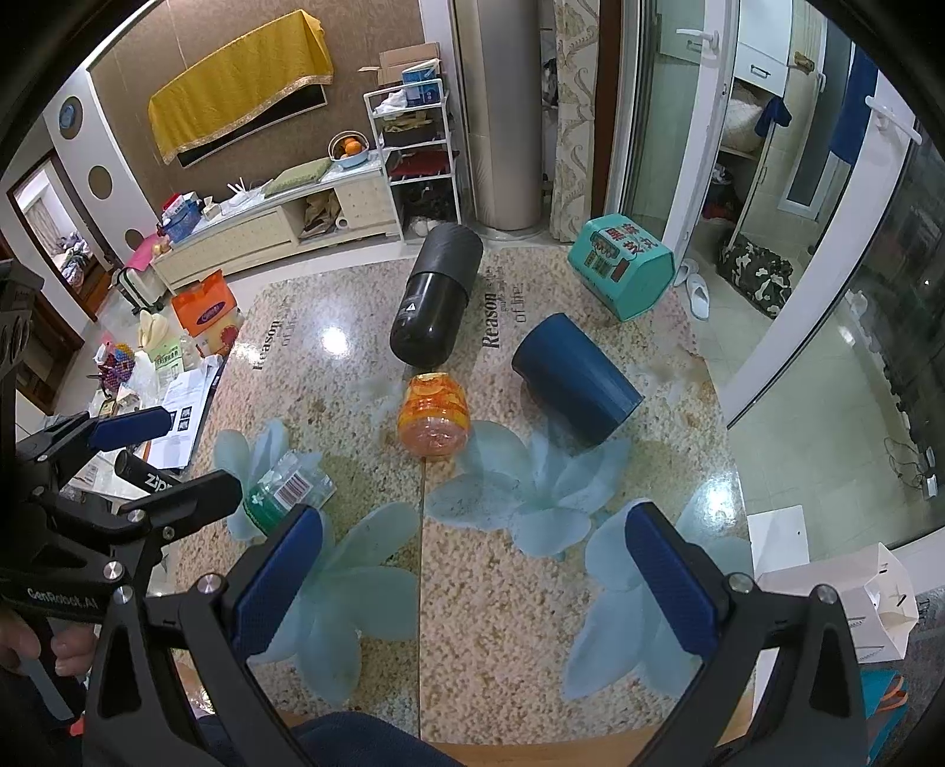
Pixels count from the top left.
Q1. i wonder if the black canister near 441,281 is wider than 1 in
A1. yes

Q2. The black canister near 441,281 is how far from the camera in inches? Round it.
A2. 14 in

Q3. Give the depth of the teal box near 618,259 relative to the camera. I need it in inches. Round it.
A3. 13 in

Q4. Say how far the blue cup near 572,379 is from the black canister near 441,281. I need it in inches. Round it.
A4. 7 in

